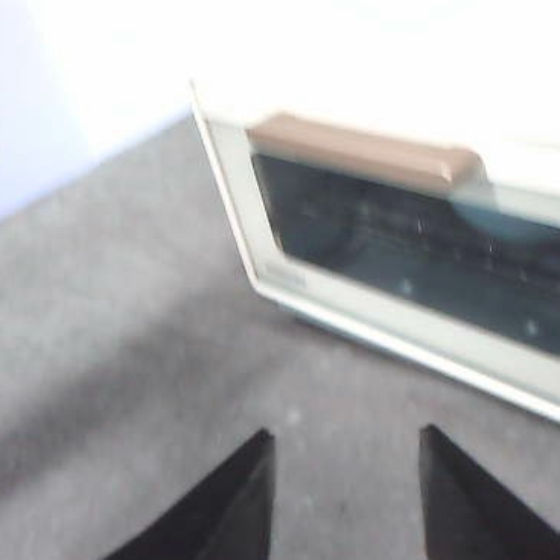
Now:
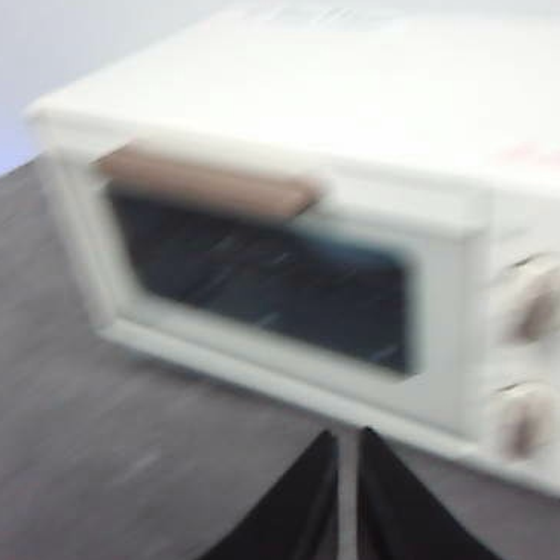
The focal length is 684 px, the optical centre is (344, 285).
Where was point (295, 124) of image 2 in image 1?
[450, 87]
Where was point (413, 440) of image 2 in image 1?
[558, 423]
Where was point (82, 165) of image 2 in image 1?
[229, 129]
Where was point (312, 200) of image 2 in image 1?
[466, 170]
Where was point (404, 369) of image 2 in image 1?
[557, 351]
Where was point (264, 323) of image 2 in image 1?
[404, 292]
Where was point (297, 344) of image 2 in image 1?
[438, 316]
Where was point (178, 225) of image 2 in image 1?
[322, 191]
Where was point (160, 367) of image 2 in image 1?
[298, 327]
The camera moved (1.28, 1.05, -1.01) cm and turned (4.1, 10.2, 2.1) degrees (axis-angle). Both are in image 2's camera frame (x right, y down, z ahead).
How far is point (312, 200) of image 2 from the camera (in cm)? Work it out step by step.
Match in image 1: (466, 170)
Lens distortion: small
Corrected for the turn = (466, 170) rotated by (-4.1, -10.2, -2.1) degrees = (339, 219)
Parallax in x = 339 - 312 = 27 px
Pixels from centre = 339 - 344 = -5 px
Depth = (focal length × move right - pixels from centre × move ahead) / parallax = (684 × 1.28 - (-5) × (-1.01)) / 27 = (875.52 - 5.05) / 27 = 870.47 / 27 = 32.2 cm
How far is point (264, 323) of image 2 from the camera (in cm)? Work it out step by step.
Match in image 1: (404, 292)
Lens distortion: small
Corrected for the turn = (404, 292) rotated by (-4.1, -10.2, -2.1) degrees = (283, 341)
Parallax in x = 283 - 264 = 19 px
Pixels from centre = 283 - 344 = -61 px
Depth = (focal length × move right - pixels from centre × move ahead) / parallax = (684 × 1.28 - (-61) × (-1.01)) / 19 = (875.52 - 61.61) / 19 = 813.91 / 19 = 42.8 cm
